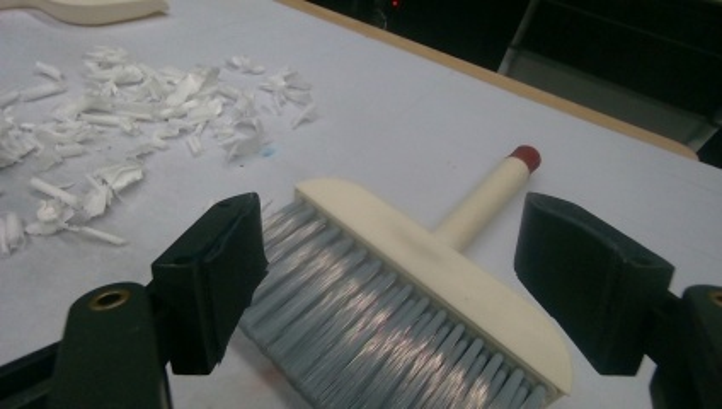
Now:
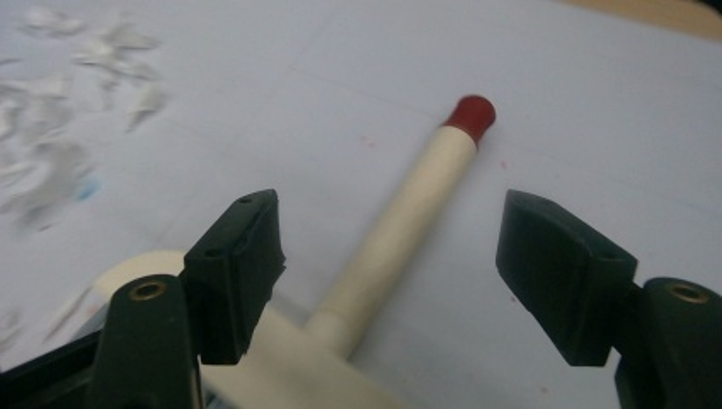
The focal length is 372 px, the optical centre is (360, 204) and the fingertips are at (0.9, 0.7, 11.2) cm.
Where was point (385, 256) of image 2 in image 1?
[462, 228]
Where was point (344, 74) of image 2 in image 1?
[435, 125]
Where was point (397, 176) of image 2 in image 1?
[473, 186]
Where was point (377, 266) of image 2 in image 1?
[458, 231]
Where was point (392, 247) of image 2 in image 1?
[466, 225]
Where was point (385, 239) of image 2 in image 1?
[463, 218]
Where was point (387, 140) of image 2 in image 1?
[465, 165]
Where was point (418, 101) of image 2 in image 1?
[485, 148]
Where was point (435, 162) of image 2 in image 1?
[502, 176]
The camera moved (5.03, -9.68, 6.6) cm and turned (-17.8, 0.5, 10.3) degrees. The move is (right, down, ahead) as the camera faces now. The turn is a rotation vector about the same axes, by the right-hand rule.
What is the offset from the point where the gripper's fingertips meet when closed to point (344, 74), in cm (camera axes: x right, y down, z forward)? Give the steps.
Match in image 1: (435, 125)
Lens distortion: small
Corrected for the turn = (435, 125) rotated by (17.8, -0.5, -10.3) degrees = (413, -22)
Parallax in y = -22 − 74 = -96 px
Pixels from centre = -22 − 204 = -226 px
Depth = (focal length × move down − pixels from centre × move ahead) / parallax = (372 × (-9.68) − (-226) × 6.6) / (-96) = (-3600.96 − (-1491.6)) / (-96) = -2109.36 / (-96) = 22.0 cm
Right of the camera = (x − centre x) × depth / focal length = (344 − 360) × 22.0 / 372 = -0.9 cm
Down from the camera = (y − centre y) × depth / focal length = (74 − 204) × 22.0 / 372 = -7.7 cm
Offset = (right, down, depth) − fingertips = (-0.9, -7.7, 22.0) − (0.9, 0.7, 11.2) = (-1.8, -8.4, 10.8) cm
Is that point where the fingertips would close? no
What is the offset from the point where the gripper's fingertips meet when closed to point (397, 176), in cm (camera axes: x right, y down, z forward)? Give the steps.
Match in image 1: (473, 186)
Lens distortion: small
Corrected for the turn = (473, 186) rotated by (17.8, -0.5, -10.3) degrees = (462, 43)
Parallax in y = 43 − 176 = -133 px
Pixels from centre = 43 − 204 = -161 px
Depth = (focal length × move down − pixels from centre × move ahead) / parallax = (372 × (-9.68) − (-161) × 6.6) / (-133) = (-3600.96 − (-1062.6)) / (-133) = -2538.36 / (-133) = 19.1 cm
Right of the camera = (x − centre x) × depth / focal length = (397 − 360) × 19.1 / 372 = 1.9 cm
Down from the camera = (y − centre y) × depth / focal length = (176 − 204) × 19.1 / 372 = -1.4 cm
Offset = (right, down, depth) − fingertips = (1.9, -1.4, 19.1) − (0.9, 0.7, 11.2) = (1.0, -2.1, 7.9) cm
Is that point where the fingertips would close? no
